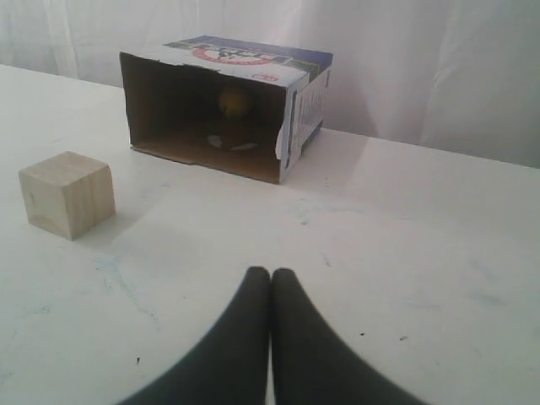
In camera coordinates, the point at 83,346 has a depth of 32 centimeters.
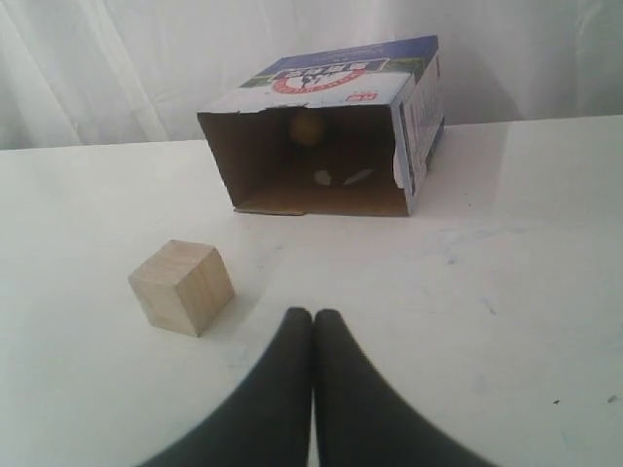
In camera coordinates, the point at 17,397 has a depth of 44 centimeters.
